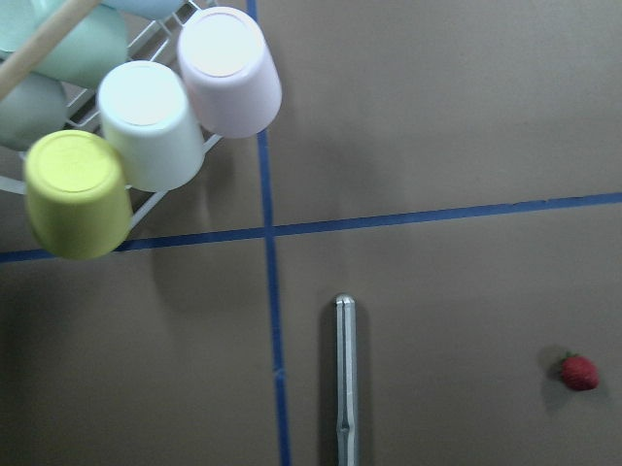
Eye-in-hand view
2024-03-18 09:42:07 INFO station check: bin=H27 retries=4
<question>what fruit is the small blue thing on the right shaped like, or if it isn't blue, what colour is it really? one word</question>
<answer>red</answer>
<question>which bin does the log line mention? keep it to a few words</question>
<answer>bin H27</answer>
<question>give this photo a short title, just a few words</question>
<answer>rack of pastel cups and a strawberry</answer>
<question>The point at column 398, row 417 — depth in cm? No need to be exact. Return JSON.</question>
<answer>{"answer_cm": 42}</answer>
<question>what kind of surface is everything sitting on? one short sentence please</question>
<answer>it's a plain grey-brown surface marked with blue lines.</answer>
